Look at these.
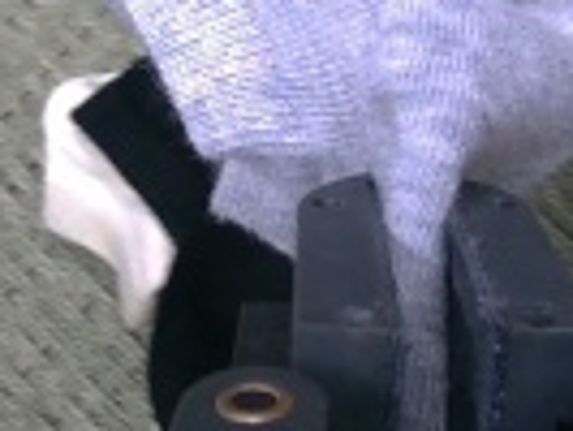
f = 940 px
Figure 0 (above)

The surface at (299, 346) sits 7.8 centimeters from the camera.
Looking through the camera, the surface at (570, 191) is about 30.5 centimeters away.
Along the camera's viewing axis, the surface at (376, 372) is 7.8 centimeters out.
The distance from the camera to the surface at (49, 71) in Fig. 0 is 34.1 centimeters.
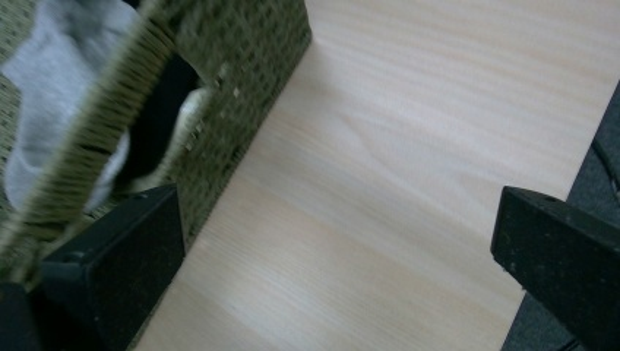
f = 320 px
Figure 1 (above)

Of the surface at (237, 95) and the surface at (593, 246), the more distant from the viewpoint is the surface at (237, 95).
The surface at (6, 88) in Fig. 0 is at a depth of 34.2 centimeters.
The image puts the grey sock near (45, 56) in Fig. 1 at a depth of 21.3 centimeters.
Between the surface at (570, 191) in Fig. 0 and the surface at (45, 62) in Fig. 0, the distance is 19.1 centimeters.
